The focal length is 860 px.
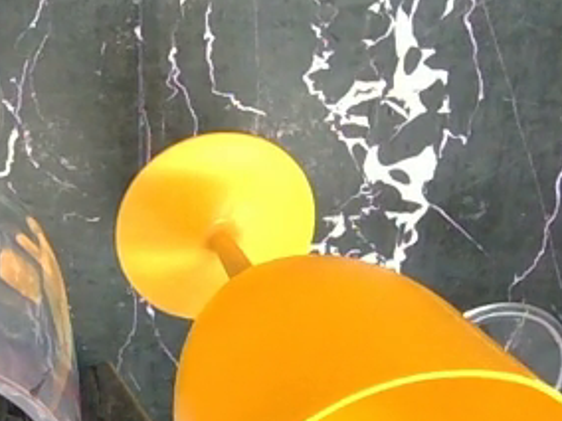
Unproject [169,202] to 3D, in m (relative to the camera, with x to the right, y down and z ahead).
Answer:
(-0.041, -0.003, 0.312)

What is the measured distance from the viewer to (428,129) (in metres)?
0.33

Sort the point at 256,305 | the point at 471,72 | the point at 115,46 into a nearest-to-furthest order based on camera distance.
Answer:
the point at 256,305
the point at 115,46
the point at 471,72

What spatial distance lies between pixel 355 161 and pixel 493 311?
9.3 centimetres

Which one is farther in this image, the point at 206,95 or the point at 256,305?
the point at 206,95

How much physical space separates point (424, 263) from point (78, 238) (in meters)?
0.14

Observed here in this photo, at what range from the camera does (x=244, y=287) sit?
217 mm

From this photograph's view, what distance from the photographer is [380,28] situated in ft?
1.03

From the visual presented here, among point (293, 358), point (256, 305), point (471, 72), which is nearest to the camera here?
point (293, 358)

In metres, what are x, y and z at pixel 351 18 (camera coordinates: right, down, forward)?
(0.022, -0.065, 0.310)

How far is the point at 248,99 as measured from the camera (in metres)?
0.31

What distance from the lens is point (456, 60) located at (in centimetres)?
32.7

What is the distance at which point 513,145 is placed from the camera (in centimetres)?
34.7

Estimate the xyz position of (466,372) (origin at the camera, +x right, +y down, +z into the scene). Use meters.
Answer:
(0.032, 0.030, 0.165)

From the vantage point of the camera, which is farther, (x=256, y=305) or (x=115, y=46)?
(x=115, y=46)

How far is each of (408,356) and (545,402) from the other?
0.098 ft

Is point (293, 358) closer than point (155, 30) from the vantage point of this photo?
Yes

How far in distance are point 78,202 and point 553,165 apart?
179 millimetres

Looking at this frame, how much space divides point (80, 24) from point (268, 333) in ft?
0.47

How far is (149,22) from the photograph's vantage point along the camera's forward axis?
11.35 inches

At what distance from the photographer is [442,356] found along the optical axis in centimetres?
16.9

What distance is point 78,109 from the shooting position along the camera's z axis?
0.956ft

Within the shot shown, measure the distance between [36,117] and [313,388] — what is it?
0.17 metres
